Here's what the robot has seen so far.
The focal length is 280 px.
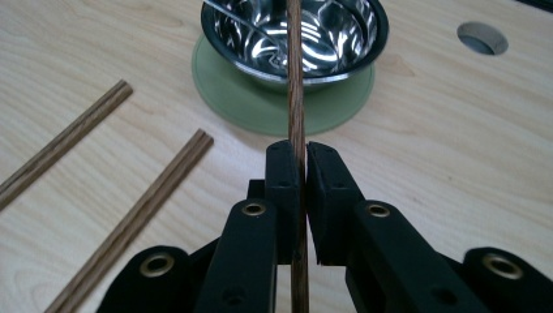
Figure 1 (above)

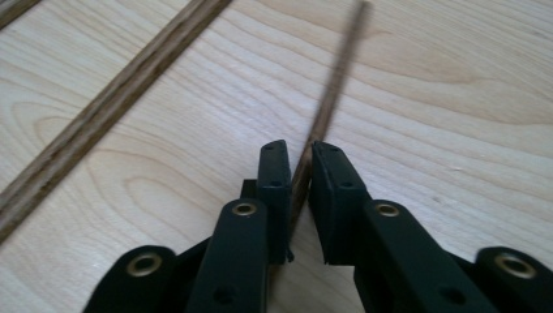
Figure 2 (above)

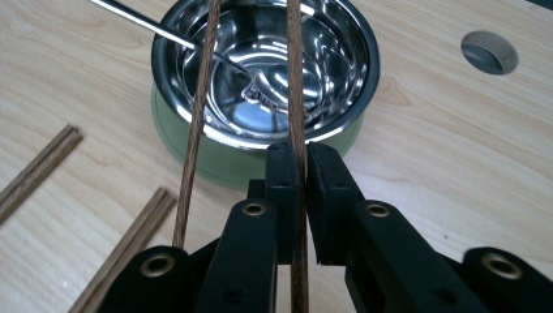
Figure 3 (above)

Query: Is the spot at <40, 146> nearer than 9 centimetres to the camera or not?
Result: nope
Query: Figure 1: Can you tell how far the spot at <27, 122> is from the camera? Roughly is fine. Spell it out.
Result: twenty-two centimetres
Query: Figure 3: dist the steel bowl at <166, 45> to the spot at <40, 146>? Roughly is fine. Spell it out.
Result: twelve centimetres
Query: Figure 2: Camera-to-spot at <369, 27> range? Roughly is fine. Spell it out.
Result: fifteen centimetres
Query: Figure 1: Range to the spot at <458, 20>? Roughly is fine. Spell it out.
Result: thirty centimetres
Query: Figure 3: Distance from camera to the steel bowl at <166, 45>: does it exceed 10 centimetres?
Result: yep
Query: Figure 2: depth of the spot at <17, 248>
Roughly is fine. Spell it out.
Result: ten centimetres
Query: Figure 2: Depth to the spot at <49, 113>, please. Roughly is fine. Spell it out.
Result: twelve centimetres
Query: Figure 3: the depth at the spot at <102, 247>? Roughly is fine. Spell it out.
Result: seventeen centimetres
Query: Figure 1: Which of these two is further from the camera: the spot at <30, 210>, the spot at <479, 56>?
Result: the spot at <479, 56>
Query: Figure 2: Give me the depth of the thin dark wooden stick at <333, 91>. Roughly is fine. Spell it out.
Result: thirteen centimetres
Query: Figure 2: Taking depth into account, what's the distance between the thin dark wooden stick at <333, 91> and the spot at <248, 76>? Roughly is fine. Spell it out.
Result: four centimetres
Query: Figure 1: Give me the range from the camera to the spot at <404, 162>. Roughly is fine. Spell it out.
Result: twenty-one centimetres
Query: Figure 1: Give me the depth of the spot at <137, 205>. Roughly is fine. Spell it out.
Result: eighteen centimetres
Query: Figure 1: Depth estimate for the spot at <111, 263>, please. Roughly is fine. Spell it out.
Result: seventeen centimetres
